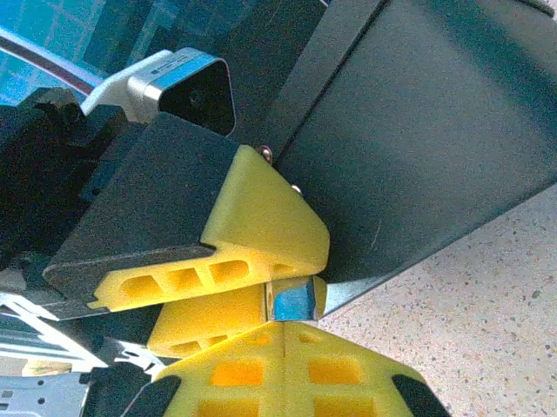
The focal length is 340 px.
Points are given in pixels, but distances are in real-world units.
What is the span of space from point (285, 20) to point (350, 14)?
1.726 feet

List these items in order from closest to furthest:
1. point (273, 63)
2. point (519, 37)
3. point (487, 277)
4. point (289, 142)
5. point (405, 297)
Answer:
1. point (519, 37)
2. point (289, 142)
3. point (487, 277)
4. point (405, 297)
5. point (273, 63)

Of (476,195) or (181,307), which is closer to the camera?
(476,195)

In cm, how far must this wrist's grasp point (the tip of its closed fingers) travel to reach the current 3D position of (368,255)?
3.5

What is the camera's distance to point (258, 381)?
71 millimetres

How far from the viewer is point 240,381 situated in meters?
0.073

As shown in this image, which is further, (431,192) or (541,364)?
(541,364)

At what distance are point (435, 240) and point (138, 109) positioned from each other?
126 millimetres

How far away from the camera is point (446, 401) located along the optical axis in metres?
0.218

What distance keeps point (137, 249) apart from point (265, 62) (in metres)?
0.557

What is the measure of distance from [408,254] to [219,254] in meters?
0.051

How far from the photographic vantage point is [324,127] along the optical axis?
105 millimetres

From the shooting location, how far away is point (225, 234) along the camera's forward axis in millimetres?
79

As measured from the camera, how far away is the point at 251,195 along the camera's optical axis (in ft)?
0.293

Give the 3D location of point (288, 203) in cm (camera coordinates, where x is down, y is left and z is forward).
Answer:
(-0.2, -0.2, 9.7)

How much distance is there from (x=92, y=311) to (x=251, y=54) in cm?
54.6

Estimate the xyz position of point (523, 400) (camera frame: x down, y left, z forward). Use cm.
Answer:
(10.6, -13.6, 18.8)

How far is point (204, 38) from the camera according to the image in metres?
0.522

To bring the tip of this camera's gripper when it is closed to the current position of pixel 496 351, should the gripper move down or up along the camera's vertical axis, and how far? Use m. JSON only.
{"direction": "down", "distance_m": 0.051}

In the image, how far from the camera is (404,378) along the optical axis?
6.1 cm

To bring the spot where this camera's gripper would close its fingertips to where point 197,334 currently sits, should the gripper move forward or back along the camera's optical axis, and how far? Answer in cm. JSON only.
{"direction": "forward", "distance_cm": 2.3}

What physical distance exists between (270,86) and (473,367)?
20.13 inches

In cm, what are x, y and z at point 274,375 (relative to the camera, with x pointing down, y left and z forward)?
(3.0, 0.1, 6.3)

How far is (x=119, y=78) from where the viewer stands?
5.50 inches

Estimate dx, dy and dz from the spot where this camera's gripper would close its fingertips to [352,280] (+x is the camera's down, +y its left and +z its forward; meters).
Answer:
(-0.012, -0.022, 0.019)

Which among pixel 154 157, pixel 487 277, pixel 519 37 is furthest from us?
pixel 487 277
